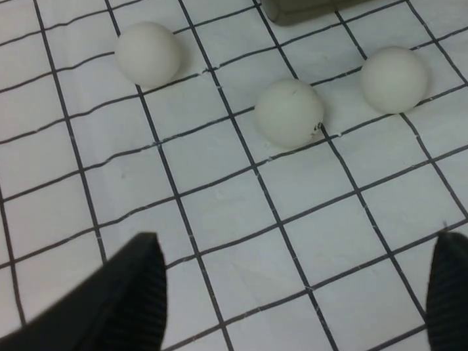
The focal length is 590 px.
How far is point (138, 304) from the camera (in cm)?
9.9
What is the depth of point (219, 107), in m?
0.374
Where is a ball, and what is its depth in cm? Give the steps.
Pixel: (148, 54)
Opposite edges: (126, 29), (170, 79)
Apparent size = √((170 - 126)² + (79 - 29)²) = 67 px
Real size ≈ 4.0 cm
Depth = focal length × real size / apparent size = 590 × 4.0 / 67 = 35.2 cm
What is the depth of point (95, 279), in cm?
9.5
